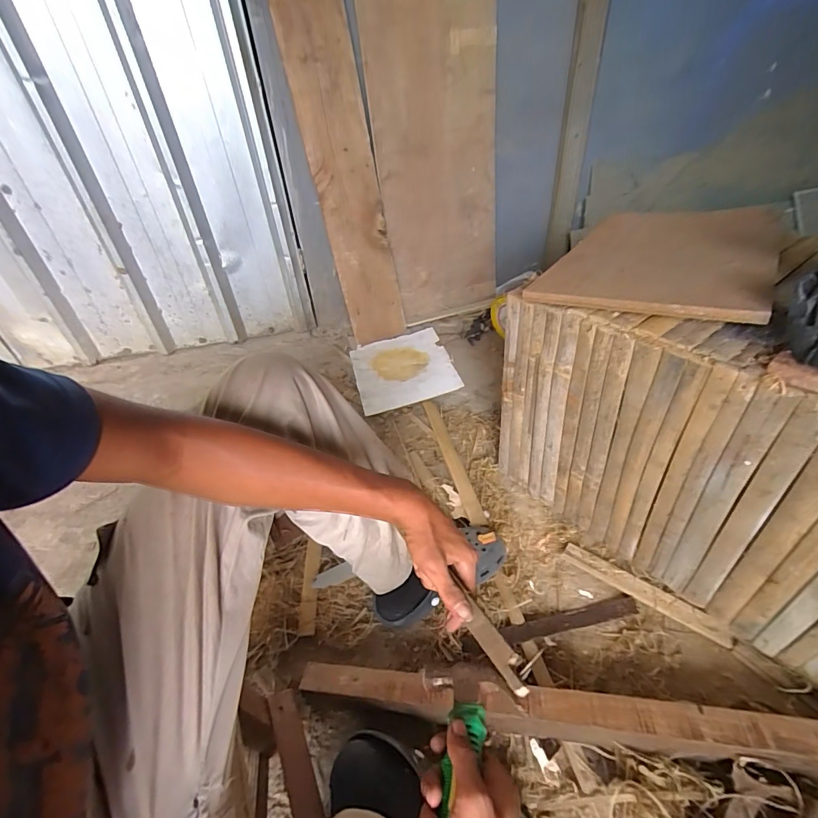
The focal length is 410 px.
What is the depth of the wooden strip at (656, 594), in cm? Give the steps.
Opposite edges: (563, 550), (734, 640)
Actual span ≈ 32.4 cm
Span in pixels = √((734 − 563)² + (640 − 550)²) = 193 px
Depth = focal length × actual span / span in pixels = 410 × 32.4 / 193 = 68.8 cm
